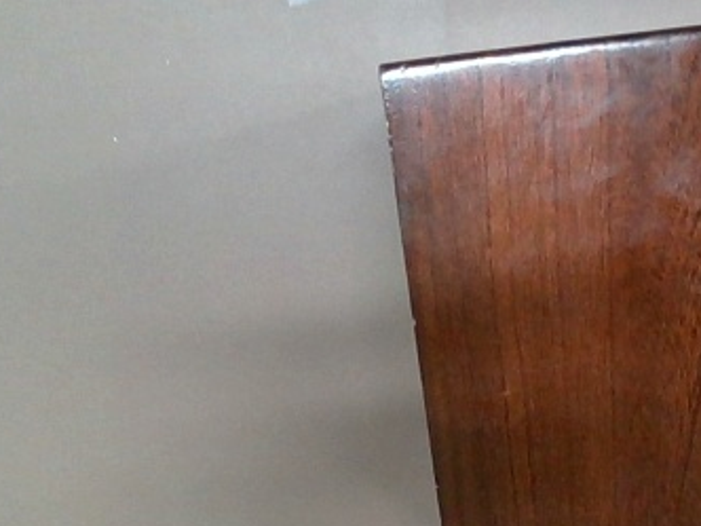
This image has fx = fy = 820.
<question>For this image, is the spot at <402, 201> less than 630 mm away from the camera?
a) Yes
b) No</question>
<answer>a)</answer>
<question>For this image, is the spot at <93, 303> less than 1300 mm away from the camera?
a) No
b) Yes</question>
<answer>b)</answer>
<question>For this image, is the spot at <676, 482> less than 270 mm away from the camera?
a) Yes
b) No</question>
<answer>b)</answer>
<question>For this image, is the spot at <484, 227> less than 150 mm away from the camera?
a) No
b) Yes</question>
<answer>a)</answer>
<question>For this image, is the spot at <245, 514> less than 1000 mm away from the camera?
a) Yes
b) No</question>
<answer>a)</answer>
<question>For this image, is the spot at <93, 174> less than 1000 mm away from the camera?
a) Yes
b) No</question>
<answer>a)</answer>
